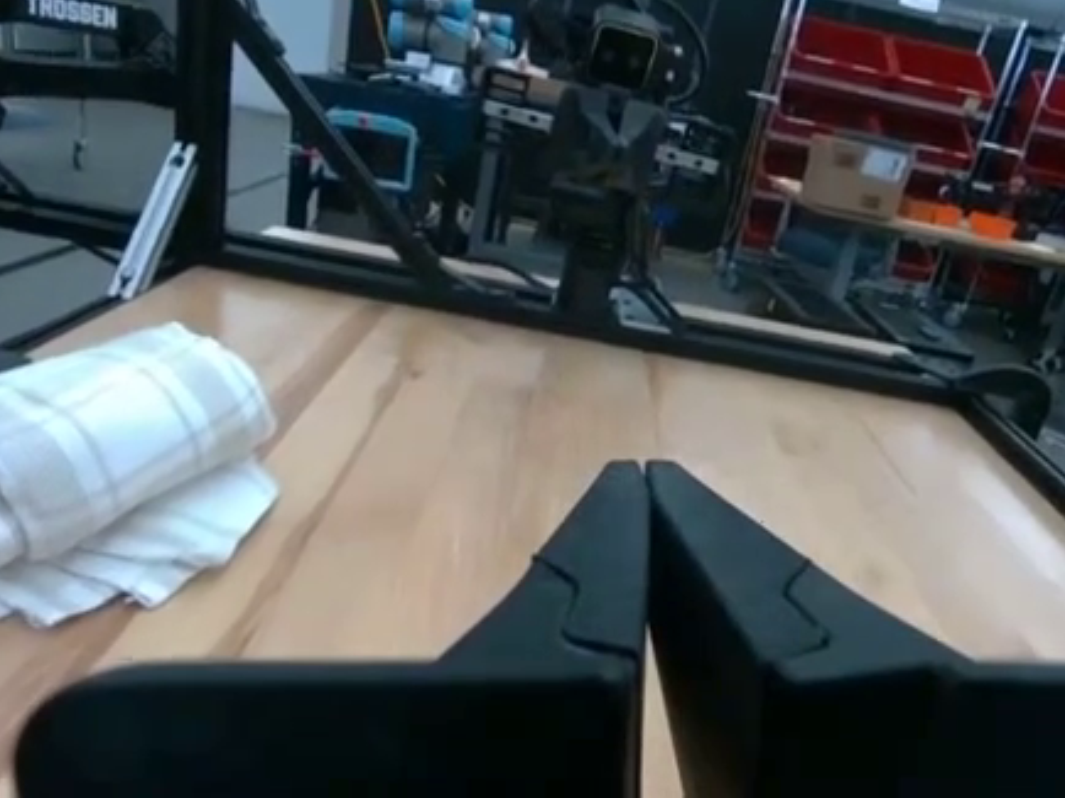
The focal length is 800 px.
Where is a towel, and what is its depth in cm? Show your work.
Pixel: (69, 482)
Endpoints: (46, 362), (110, 596)
Size in the image = √((110 − 46)² + (596 − 362)²) = 243 px
Real size ≈ 10.1 cm
Distance = focal length × real size / size in the image = 800 × 10.1 / 243 = 33.3 cm
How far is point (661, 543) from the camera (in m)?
0.09
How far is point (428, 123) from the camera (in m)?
2.31
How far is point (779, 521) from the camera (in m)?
0.49
